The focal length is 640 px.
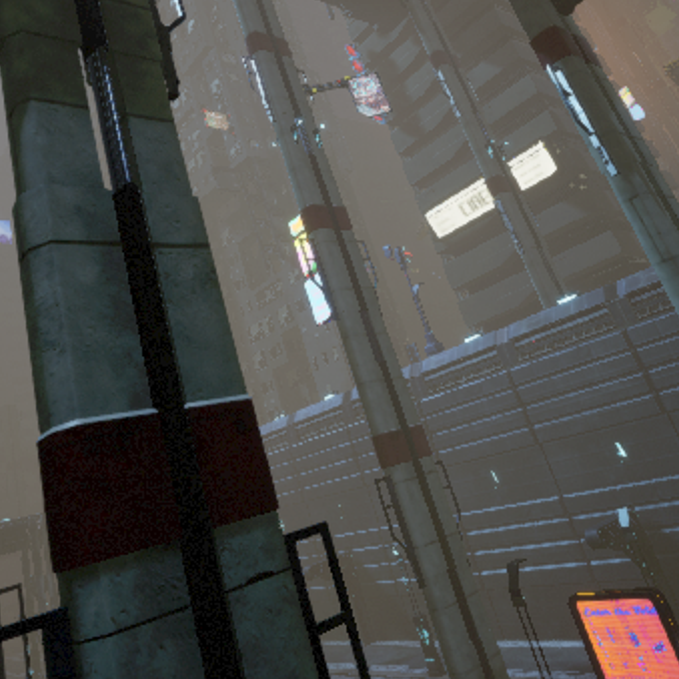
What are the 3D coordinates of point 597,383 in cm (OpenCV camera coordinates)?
(1130, 159, 3200)

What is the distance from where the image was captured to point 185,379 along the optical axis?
6.42 metres

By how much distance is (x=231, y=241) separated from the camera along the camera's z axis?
73.4 metres

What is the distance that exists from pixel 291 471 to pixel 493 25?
3492cm

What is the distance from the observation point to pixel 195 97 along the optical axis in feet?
235

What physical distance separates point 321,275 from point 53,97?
18529 mm

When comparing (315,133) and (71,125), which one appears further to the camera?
(315,133)

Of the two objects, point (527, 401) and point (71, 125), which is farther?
point (527, 401)

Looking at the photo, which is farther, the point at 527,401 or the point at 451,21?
the point at 451,21

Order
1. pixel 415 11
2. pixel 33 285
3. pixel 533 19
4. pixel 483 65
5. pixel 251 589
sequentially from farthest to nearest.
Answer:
pixel 483 65
pixel 415 11
pixel 533 19
pixel 251 589
pixel 33 285

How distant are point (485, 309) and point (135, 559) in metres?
44.8

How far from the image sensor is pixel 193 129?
72.0 metres

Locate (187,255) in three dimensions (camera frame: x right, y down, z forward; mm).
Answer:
(-1711, -947, 6931)

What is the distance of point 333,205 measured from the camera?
26.2 meters

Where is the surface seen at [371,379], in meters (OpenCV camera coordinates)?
(0.97, 1.25, 24.15)

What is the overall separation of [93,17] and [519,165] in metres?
41.4

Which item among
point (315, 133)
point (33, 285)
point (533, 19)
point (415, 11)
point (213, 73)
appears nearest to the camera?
point (33, 285)

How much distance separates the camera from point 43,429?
573cm

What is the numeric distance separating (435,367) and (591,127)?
2196 cm

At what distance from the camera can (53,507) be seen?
18.1ft

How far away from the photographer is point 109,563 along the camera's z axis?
5.39m

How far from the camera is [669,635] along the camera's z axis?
723 inches

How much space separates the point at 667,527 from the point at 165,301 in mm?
29576
